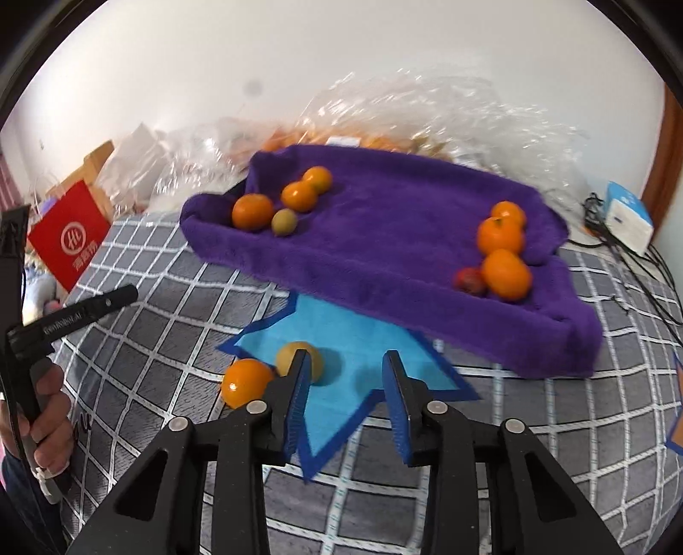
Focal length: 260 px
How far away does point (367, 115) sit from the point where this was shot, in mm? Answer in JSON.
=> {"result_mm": 338}
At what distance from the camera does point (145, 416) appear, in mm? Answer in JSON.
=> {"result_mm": 129}
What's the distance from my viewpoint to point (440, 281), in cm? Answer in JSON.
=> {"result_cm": 19.1}
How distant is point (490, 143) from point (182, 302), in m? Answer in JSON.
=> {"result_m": 0.415}
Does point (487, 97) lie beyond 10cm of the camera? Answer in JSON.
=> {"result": true}
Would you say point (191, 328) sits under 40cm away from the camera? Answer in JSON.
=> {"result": true}
